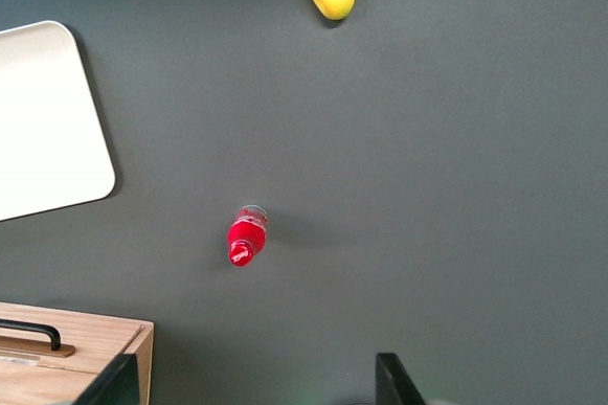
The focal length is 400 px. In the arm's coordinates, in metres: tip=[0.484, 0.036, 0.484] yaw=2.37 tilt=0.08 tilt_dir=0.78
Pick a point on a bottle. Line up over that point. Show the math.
Bottle: at (246, 237)
Spot straight below the gripper: (273, 191)
Error right in the picture ≈ -0.032 m
Error up in the picture ≈ -0.038 m
Picture right, in the arm's axes = (cos(yaw), sin(yaw)) = (cos(2.37), sin(2.37)) = (-0.717, 0.697)
Picture up, in the arm's axes = (-sin(yaw), cos(yaw)) = (-0.697, -0.717)
Move = error right · picture right + error up · picture up = -0.032 · (-0.717, 0.697) + (-0.038) · (-0.697, -0.717) = (0.049, 0.005) m
New position = tip + move = (0.484, 0.036) + (0.049, 0.005) = (0.533, 0.041) m
Length of the move = √(0.049² + 0.005²) = 0.049 m
Lined up to begin with (within 0.02 m)? 0.049 ≥ 0.02, so no
